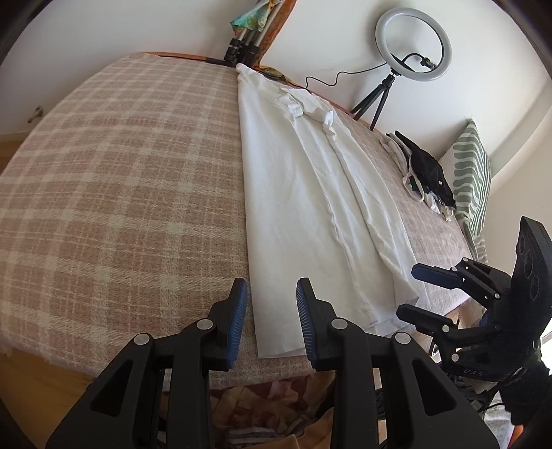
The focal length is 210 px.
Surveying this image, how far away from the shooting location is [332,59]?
17.73 inches

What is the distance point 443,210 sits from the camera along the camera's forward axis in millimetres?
477

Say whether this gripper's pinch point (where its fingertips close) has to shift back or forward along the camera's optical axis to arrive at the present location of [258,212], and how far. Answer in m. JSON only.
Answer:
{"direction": "forward", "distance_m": 0.047}

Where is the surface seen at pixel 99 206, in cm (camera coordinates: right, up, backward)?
(-13.2, 1.8, -12.2)

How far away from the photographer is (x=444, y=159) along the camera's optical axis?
0.715m

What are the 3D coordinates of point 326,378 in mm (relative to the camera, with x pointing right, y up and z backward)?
(146, -397, -454)

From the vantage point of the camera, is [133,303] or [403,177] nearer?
[133,303]

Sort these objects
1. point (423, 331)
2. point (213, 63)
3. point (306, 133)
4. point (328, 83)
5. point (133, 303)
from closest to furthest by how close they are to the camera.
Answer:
point (133, 303) < point (423, 331) < point (306, 133) < point (213, 63) < point (328, 83)

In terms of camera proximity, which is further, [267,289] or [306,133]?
[306,133]

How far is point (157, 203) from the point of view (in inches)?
5.75

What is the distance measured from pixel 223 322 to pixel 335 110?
1.952ft

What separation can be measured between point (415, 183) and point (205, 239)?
0.492 metres

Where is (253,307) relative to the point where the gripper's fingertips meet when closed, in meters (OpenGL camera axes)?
(-0.012, -0.017, -0.004)

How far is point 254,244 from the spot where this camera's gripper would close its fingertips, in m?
0.040

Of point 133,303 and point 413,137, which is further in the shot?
point 413,137

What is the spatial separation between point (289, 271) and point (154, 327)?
10.5 cm

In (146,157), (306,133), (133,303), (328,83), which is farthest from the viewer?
(328,83)

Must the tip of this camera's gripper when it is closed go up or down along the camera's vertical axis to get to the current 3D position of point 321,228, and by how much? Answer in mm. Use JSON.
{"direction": "up", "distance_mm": 36}

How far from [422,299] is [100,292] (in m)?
0.328

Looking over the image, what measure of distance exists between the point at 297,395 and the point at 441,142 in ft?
3.800

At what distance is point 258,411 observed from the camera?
0.352 metres

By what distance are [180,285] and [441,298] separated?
1.231ft

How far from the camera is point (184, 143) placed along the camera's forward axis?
190 millimetres

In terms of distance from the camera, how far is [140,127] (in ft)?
0.586

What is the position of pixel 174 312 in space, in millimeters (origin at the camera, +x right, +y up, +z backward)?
(-59, -50, -113)

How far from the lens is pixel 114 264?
0.110m
